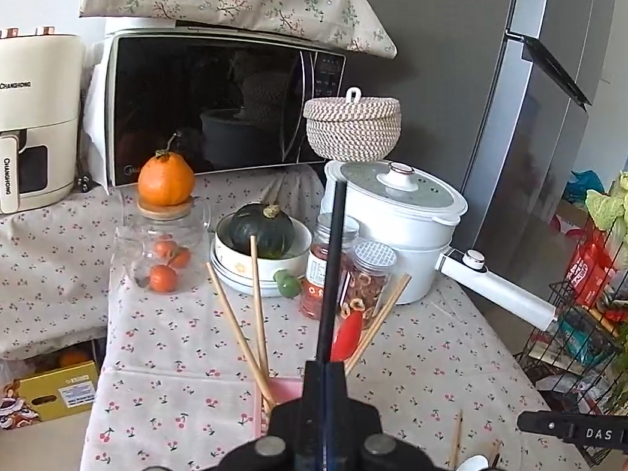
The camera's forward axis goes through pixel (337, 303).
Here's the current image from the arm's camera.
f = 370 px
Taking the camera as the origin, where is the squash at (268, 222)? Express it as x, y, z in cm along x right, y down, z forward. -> (-8.1, -8.3, 53.3)
